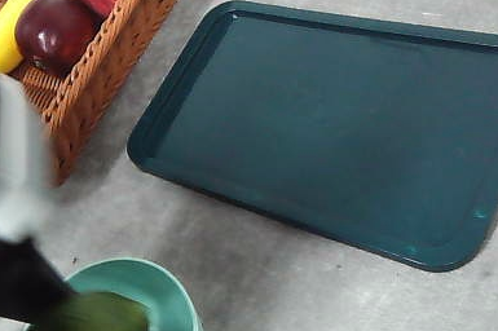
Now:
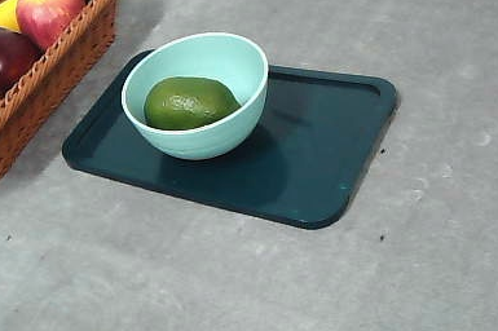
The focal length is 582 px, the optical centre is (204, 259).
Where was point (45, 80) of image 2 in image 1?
[103, 62]
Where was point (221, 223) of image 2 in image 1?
[316, 255]
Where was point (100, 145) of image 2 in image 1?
[171, 138]
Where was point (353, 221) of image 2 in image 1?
[494, 263]
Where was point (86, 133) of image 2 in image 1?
[155, 122]
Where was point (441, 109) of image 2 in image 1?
out of view
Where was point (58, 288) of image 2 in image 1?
out of view
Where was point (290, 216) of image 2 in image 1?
[405, 255]
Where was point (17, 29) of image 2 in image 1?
out of view
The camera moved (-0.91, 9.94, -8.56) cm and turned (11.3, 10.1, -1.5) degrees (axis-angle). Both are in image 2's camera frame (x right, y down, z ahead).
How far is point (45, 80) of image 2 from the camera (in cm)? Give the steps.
Match in image 1: (103, 62)
Lens distortion: small
Corrected for the turn = (103, 62) rotated by (-11.3, -10.1, 1.5) degrees = (4, 174)
Parallax in y = 174 - 80 = 94 px
Pixels from centre = 174 - 259 = -85 px
Depth = (focal length * move down - pixels from centre * move ahead) / parallax = (582 * 9.94 - (-85) * (-8.56)) / 94 = (5785.08 - 727.6) / 94 = 5057.48 / 94 = 53.8 cm
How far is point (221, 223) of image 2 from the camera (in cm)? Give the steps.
Match in image 1: (316, 255)
Lens distortion: small
Corrected for the turn = (316, 255) rotated by (-11.3, -10.1, 1.5) degrees = (211, 372)
Parallax in y = 372 - 223 = 149 px
Pixels from centre = 372 - 259 = 113 px
Depth = (focal length * move down - pixels from centre * move ahead) / parallax = (582 * 9.94 - 113 * (-8.56)) / 149 = (5785.08 - (-967.28)) / 149 = 6752.36 / 149 = 45.3 cm
